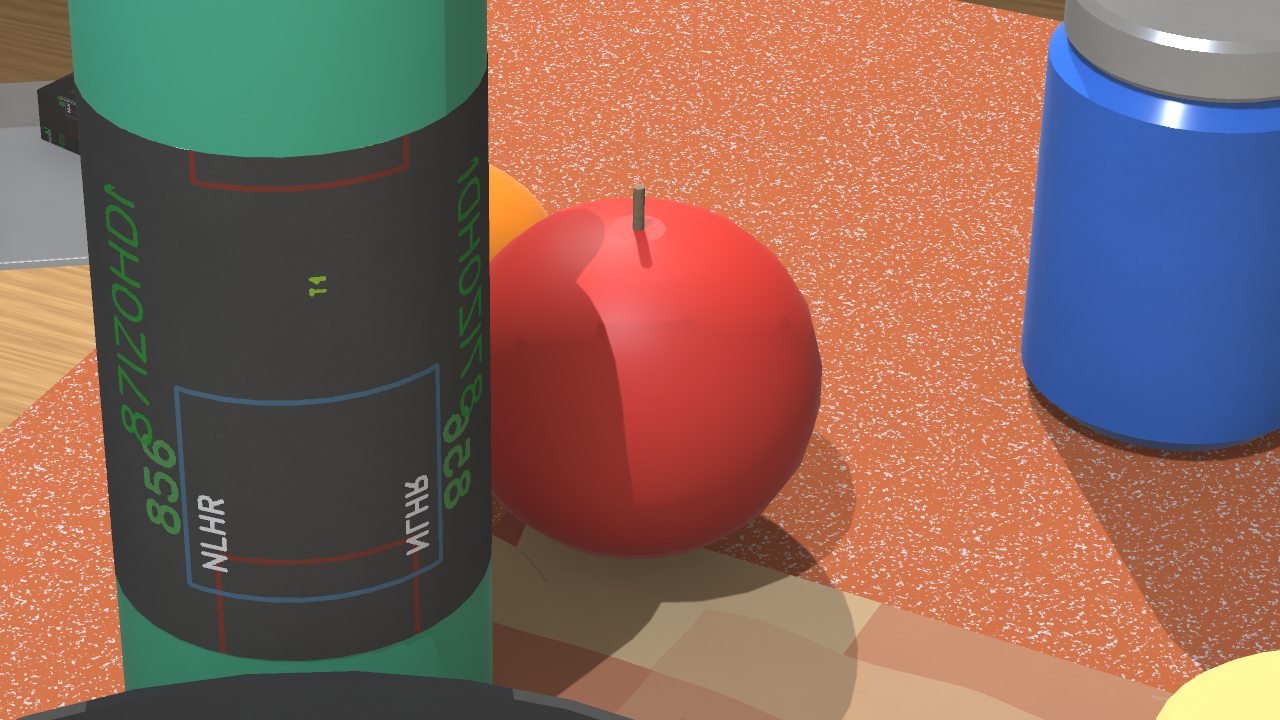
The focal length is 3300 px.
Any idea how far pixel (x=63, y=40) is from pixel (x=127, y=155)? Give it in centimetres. 185.6 centimeters
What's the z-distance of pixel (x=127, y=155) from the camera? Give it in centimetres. 58.6 centimeters
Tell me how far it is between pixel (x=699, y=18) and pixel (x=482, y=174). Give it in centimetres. 36.6 centimeters
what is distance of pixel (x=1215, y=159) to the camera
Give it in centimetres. 72.9 centimeters
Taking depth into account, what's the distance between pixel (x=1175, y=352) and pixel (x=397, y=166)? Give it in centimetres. 24.0 centimeters
